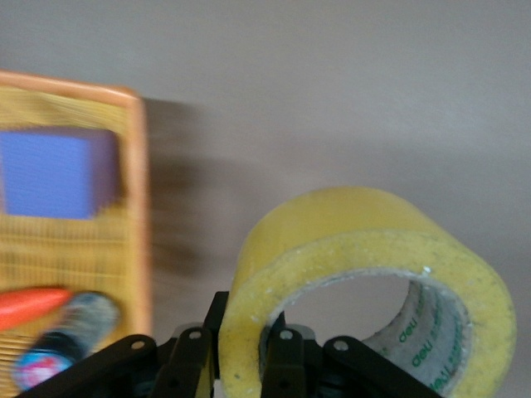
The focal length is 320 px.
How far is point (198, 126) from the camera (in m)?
0.287
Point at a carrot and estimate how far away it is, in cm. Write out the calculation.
Position in the image: (29, 305)
Opposite edges: (32, 287), (37, 318)
Apparent size = sqrt((37 - 32)^2 + (318 - 287)^2) = 31 px
Actual size: about 2.9 cm
Distance from the camera = focal length * actual size / apparent size = 320 * 2.9 / 31 = 29.9 cm
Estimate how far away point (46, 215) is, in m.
0.231
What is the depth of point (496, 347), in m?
0.115
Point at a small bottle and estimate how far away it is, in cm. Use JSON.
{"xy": [63, 339], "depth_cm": 25.1}
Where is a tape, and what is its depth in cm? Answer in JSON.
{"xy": [366, 241], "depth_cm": 10.3}
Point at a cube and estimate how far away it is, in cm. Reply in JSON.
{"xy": [54, 173], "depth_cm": 22.3}
